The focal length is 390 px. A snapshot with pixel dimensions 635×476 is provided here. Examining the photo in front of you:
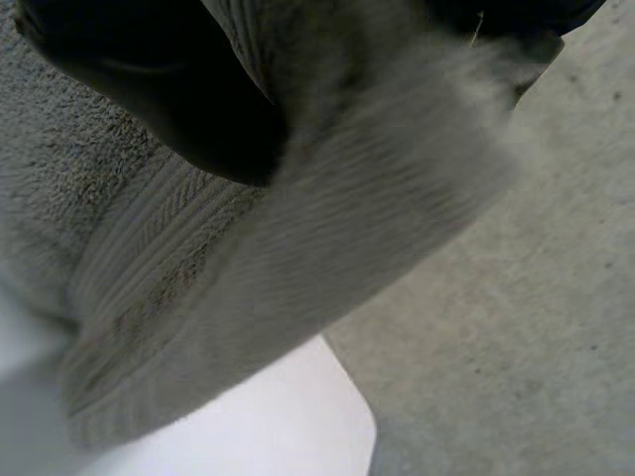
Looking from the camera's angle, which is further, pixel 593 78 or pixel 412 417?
pixel 412 417

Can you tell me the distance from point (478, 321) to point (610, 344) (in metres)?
0.192

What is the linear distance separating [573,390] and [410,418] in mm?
275

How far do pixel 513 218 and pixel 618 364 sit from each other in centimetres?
27.7

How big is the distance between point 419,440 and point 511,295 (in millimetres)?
324

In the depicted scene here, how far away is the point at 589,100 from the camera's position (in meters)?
0.556

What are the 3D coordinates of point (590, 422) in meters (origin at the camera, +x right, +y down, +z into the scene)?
(0.448, 0.305, 0.627)

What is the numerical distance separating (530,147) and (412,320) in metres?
0.339

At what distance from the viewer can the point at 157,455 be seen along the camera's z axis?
34.5cm

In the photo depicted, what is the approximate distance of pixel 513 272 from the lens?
24.62 inches

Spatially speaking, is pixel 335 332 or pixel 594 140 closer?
pixel 594 140

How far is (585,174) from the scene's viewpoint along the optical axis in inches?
22.54

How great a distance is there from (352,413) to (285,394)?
0.187 metres

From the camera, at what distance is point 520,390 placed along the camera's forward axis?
0.652 m

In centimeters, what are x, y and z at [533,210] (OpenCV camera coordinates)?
(34.0, -3.7, 60.2)

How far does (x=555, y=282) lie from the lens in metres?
0.609

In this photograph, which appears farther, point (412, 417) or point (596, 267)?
point (412, 417)

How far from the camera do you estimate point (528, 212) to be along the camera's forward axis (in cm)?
60.5

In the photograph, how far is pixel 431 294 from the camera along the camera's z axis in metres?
0.671

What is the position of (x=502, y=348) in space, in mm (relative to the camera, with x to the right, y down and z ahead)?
(315, 191, 650)

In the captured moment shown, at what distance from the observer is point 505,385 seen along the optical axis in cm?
65.8
